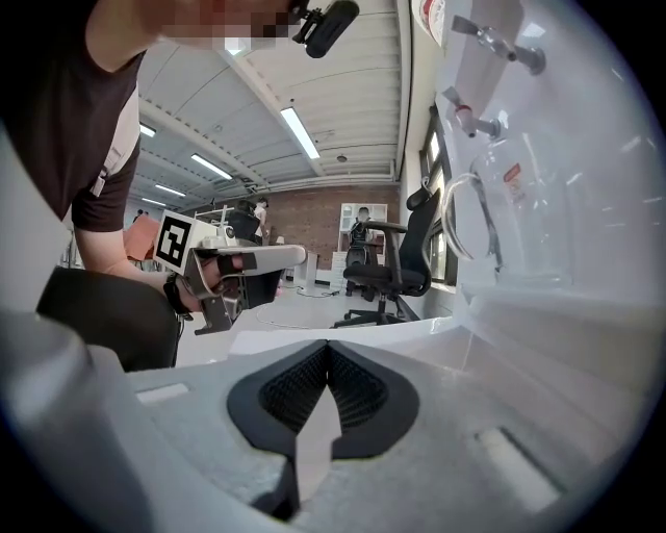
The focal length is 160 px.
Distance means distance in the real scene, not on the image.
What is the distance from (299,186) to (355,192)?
1.605 m

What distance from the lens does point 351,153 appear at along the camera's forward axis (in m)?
3.287

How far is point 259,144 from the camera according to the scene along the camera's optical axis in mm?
3026

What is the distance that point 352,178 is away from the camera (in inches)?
139.31

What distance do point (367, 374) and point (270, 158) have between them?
489.3 cm

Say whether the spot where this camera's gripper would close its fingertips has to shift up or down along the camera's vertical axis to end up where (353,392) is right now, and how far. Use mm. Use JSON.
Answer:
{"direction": "down", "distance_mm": 22}

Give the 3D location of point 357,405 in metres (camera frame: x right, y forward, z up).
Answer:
(0.015, 0.073, -0.080)

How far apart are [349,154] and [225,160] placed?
10.553ft

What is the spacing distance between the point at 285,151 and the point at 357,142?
5.735ft

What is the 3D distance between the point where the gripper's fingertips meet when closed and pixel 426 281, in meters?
0.951

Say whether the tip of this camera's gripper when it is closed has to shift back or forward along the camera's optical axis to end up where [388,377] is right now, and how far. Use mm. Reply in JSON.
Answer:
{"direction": "back", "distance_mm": 41}

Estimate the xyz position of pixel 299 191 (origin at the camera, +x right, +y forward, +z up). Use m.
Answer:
(-0.904, 4.056, 2.063)

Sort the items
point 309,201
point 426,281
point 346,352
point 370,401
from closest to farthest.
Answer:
point 370,401 → point 346,352 → point 426,281 → point 309,201

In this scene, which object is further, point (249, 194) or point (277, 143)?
point (249, 194)

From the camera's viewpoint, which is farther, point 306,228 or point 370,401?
point 306,228

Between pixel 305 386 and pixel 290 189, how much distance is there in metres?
4.782

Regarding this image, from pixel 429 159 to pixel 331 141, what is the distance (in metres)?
2.061

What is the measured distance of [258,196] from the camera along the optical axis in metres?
4.495

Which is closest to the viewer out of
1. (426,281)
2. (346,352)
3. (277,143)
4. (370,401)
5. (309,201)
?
(370,401)

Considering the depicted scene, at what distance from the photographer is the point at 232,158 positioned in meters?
3.411

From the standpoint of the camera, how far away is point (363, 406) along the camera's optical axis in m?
0.068

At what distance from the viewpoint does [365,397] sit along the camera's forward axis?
0.226ft

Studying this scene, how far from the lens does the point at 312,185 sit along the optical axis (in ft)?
12.786

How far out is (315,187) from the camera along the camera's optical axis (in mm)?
3875

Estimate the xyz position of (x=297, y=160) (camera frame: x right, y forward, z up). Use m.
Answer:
(-0.904, 3.594, 2.719)

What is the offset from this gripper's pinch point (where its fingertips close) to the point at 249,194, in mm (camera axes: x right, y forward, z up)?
(-2706, 4467, 2411)
